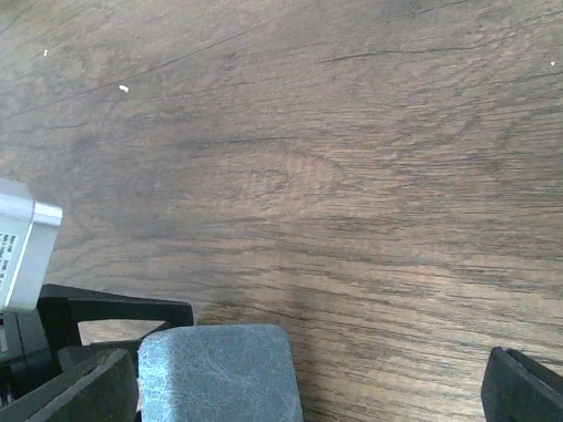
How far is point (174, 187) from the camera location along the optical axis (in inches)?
11.75

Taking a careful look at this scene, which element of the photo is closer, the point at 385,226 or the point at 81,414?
the point at 81,414

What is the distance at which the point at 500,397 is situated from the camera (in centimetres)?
8.8

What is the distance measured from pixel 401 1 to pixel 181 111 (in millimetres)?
166

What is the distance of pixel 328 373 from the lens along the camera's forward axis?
0.200 m

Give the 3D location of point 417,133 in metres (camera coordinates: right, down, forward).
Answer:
(0.064, -0.036, 0.200)

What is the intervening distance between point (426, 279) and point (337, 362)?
0.057 meters

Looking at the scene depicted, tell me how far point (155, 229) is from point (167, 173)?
1.58 inches

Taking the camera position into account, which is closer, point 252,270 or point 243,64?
point 252,270

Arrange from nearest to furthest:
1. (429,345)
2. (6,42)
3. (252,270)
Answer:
1. (429,345)
2. (252,270)
3. (6,42)

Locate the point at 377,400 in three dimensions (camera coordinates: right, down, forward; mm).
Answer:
(42, 82, 183)

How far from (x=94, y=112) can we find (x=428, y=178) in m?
0.312

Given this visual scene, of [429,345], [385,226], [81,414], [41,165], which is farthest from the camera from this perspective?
[41,165]

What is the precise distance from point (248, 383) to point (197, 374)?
0.024 m

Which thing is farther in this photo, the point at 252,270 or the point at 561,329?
the point at 252,270

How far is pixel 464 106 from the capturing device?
18.9 cm

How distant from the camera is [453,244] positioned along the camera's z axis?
0.179 meters

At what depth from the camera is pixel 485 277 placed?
0.168 m

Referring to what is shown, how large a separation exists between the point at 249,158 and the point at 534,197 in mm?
155

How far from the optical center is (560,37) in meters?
0.171

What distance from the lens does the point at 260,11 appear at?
286mm

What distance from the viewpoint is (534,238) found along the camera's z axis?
160 mm

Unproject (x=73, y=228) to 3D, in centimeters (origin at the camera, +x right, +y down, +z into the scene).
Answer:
(-17.3, 1.5, 36.7)
